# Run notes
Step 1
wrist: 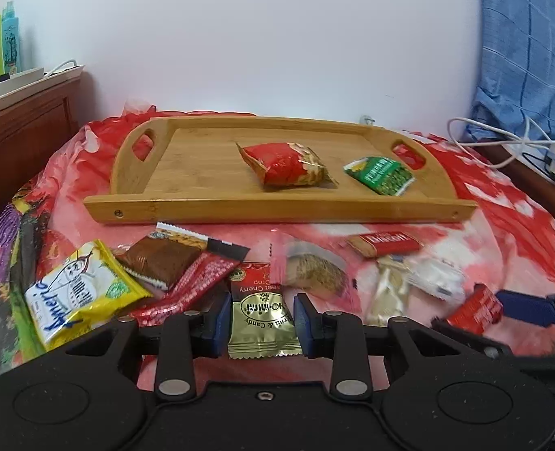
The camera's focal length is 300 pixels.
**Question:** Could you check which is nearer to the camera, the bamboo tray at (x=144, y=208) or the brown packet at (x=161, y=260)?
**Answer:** The nearer one is the brown packet.

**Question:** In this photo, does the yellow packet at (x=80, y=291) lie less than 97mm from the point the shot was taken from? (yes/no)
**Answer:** no

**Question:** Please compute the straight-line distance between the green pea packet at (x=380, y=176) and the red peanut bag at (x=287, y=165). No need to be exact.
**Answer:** approx 102mm

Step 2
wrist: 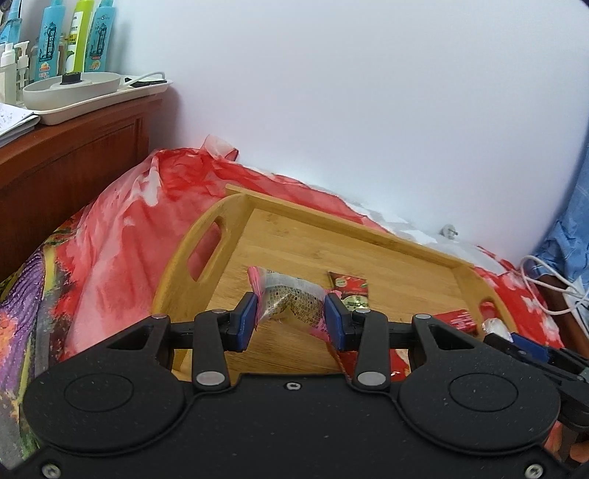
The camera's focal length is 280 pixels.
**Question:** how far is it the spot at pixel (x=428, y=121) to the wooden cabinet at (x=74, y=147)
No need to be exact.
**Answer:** It's about 558mm.

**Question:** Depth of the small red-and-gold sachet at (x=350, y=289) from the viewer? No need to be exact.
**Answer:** It's about 243mm away.

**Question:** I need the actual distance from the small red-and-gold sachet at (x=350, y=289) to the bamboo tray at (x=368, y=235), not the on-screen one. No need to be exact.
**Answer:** Around 117mm, point to point.

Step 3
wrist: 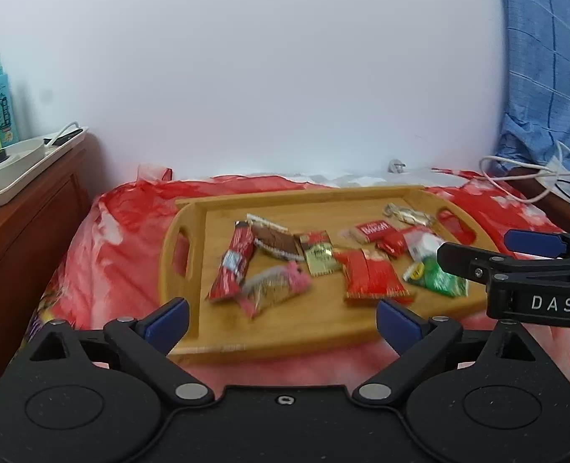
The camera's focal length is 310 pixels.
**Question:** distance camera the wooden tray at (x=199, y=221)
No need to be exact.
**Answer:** The wooden tray at (x=199, y=221) sits about 384mm away.

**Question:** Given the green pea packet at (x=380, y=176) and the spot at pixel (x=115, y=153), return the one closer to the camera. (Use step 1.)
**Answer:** It looks like the green pea packet at (x=380, y=176) is nearer.

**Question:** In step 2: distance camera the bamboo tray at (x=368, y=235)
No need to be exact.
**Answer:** I'd say 340mm.

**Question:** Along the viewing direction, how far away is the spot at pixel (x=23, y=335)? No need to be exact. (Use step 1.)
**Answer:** I'd estimate 125mm.

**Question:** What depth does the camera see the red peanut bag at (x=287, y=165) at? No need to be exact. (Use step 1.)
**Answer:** 261mm, roughly.

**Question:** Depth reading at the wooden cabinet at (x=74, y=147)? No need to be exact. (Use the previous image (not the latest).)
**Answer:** The wooden cabinet at (x=74, y=147) sits about 244mm away.

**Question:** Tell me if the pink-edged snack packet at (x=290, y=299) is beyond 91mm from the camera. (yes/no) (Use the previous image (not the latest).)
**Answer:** yes

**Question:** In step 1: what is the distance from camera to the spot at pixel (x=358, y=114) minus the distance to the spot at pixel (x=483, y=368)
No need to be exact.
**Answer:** 591mm more distance.

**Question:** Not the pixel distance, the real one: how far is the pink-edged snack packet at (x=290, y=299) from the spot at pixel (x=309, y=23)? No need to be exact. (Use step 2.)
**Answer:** Looks like 450mm.

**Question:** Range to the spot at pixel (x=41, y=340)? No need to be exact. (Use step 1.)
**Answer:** Somewhere near 123mm.

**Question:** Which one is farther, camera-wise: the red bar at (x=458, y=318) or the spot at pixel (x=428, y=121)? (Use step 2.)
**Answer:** I'd go with the spot at pixel (x=428, y=121).

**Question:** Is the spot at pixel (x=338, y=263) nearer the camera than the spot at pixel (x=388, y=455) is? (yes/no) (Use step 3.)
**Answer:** no

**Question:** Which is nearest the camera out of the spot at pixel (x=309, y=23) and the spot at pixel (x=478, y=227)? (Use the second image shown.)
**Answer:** The spot at pixel (x=309, y=23) is in front.

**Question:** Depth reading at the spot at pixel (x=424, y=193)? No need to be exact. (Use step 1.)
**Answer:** I'd estimate 310mm.

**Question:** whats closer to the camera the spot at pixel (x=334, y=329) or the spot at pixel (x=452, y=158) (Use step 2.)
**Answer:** The spot at pixel (x=334, y=329) is closer to the camera.

